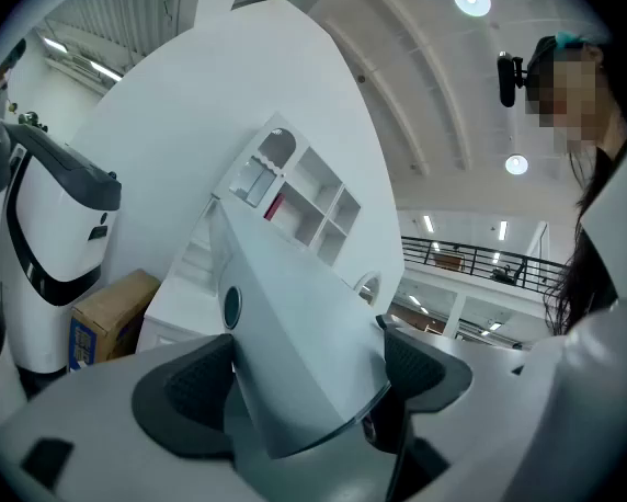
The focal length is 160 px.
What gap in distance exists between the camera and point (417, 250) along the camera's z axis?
179.86 inches

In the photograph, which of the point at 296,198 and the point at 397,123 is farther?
the point at 397,123

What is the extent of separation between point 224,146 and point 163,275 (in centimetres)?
95.0

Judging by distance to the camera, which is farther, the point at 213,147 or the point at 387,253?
the point at 387,253

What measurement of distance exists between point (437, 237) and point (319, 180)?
220.46 inches

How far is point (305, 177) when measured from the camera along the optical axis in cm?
132.7

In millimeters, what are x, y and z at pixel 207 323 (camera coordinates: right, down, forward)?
(-464, 321, 611)

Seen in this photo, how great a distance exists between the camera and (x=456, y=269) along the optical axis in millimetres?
3661

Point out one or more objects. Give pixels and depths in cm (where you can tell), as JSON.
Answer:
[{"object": "board", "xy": [293, 338]}, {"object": "shelf", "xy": [297, 195], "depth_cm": 110.5}]

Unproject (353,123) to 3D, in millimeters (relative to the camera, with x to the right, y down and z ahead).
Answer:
(465, -1451, 1597)

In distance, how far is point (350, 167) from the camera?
1.645m

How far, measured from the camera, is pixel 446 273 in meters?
3.375

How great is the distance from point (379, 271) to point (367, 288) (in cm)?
31.3

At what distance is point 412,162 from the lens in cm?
459.5

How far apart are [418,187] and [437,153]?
4.321 feet

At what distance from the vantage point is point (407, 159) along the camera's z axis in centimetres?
460.2

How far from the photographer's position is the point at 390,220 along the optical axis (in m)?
2.233

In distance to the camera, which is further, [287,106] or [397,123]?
[397,123]
